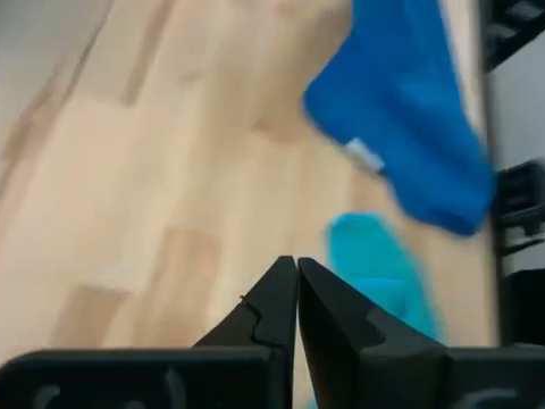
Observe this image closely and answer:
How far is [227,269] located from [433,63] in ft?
0.832

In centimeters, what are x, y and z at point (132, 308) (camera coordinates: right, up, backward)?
(-8.7, -6.4, -22.4)

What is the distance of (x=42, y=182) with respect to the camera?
231 mm

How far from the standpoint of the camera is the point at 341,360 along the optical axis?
0.065 meters

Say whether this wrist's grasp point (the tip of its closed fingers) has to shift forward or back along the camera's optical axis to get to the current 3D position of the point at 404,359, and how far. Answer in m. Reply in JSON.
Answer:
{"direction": "back", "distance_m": 0.067}

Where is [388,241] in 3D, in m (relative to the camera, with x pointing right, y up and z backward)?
(0.094, -0.030, -0.298)

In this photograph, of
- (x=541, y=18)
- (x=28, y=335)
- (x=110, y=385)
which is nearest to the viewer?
(x=110, y=385)

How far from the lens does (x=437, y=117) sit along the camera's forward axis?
12.41 inches

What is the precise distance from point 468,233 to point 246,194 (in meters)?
0.199

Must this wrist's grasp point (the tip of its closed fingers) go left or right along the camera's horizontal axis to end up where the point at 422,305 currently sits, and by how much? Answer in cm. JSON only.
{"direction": "right", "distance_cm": 11.0}

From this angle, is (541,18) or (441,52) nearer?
(441,52)

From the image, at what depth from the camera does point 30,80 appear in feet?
0.821

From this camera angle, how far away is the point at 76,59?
26.6 cm

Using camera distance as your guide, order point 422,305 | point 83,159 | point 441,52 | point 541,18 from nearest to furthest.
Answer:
point 83,159
point 422,305
point 441,52
point 541,18

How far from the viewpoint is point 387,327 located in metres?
0.065

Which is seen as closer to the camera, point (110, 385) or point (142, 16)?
point (110, 385)

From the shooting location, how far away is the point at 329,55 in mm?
347

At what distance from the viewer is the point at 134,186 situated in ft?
0.817

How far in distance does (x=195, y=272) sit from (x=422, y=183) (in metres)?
0.204

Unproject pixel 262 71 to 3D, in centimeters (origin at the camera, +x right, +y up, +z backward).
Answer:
(-0.8, 11.4, -31.6)

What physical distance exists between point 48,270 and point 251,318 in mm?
199

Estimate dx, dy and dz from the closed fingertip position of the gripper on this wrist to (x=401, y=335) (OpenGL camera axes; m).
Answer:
(0.014, -0.002, 0.048)

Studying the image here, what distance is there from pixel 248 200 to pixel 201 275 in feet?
0.212

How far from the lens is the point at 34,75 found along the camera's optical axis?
252 mm

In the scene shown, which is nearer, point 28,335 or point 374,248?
point 28,335

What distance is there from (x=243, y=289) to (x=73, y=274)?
0.107 meters

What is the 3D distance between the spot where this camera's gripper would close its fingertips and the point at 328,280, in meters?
0.023
